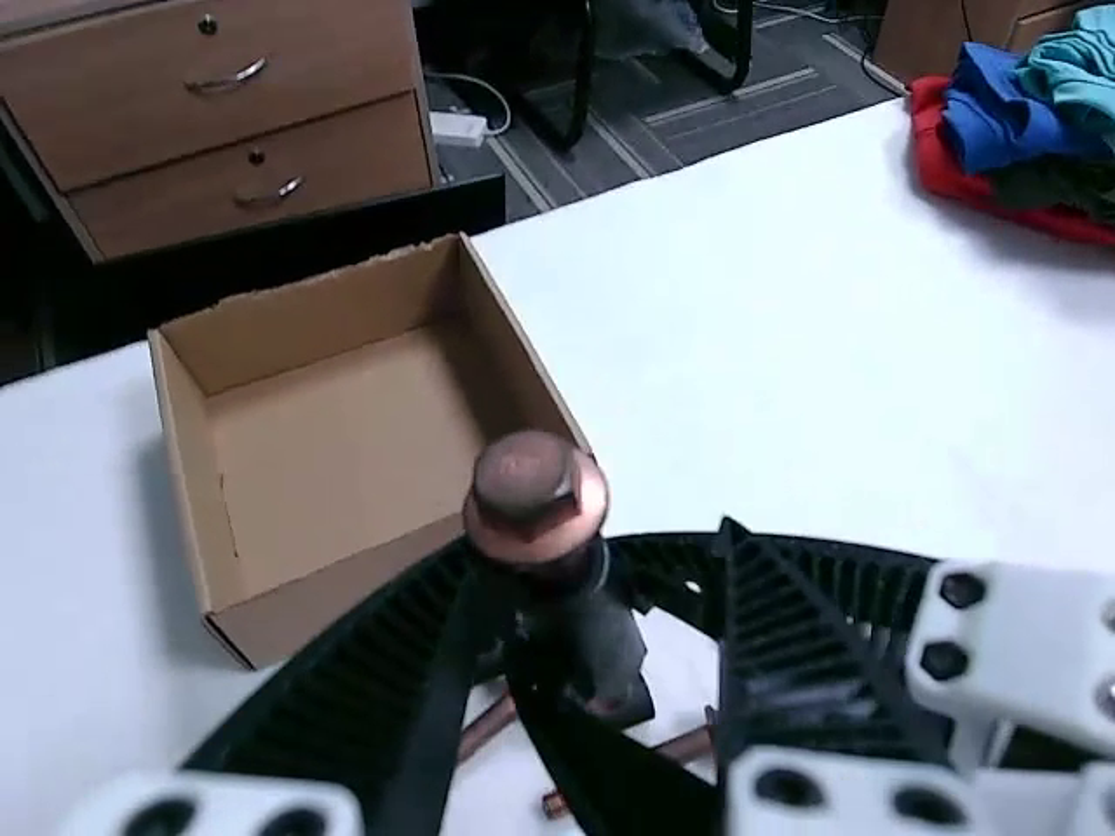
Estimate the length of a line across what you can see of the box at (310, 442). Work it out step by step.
True size ≈ 15.9 cm
Endpoints: (181, 515), (520, 326)
Apparent size = sqrt((520 - 181)^2 + (515 - 326)^2) = 388 px
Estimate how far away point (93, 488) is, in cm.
37.3
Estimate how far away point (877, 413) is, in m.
0.38
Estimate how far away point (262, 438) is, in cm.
38.5
